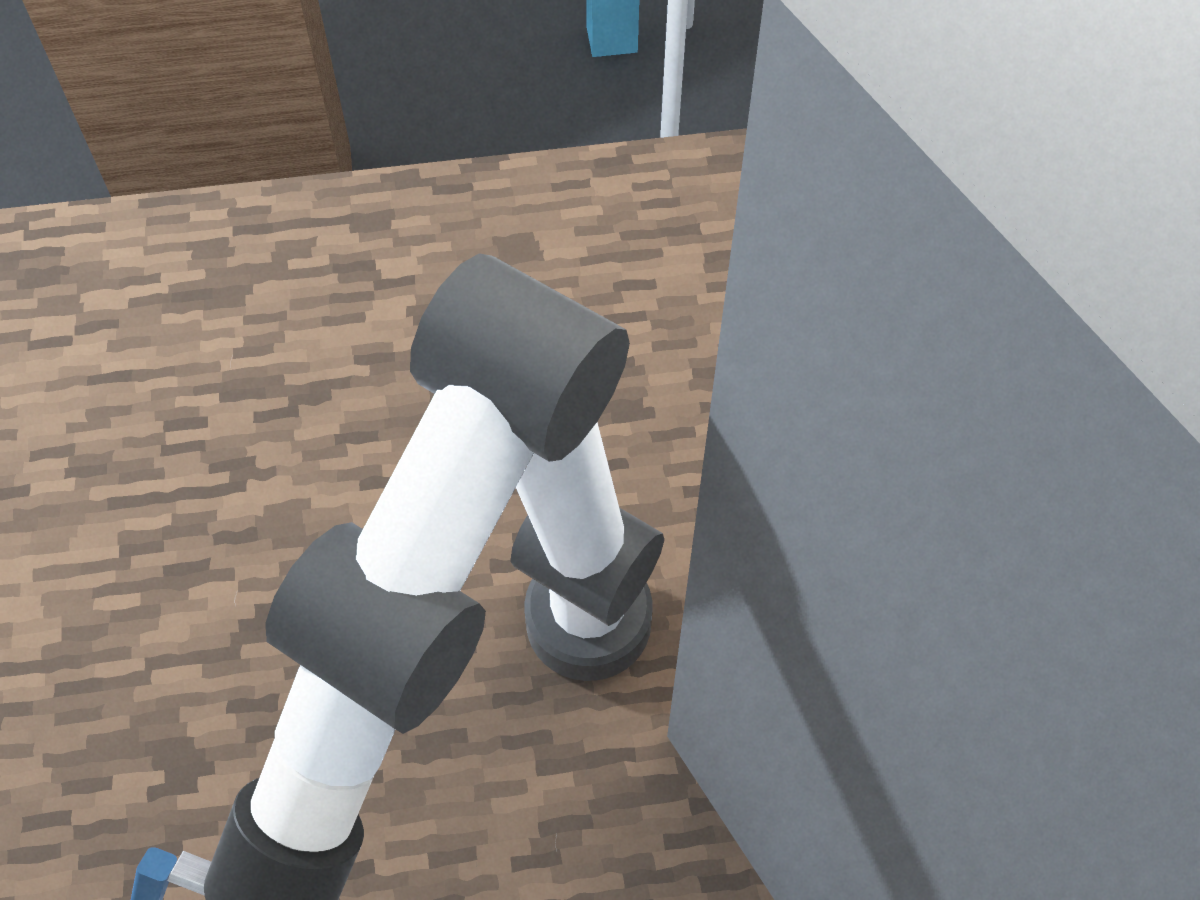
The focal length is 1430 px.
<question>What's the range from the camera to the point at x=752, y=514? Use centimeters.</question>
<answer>59.9cm</answer>
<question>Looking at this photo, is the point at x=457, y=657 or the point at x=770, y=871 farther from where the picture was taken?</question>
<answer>the point at x=770, y=871</answer>
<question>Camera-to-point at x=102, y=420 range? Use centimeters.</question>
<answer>106.3cm</answer>
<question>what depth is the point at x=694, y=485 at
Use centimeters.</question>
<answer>103.6cm</answer>
